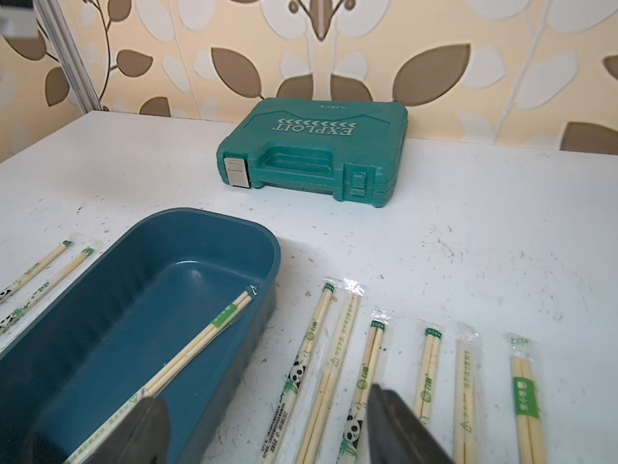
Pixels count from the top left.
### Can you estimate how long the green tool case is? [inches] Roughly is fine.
9 inches

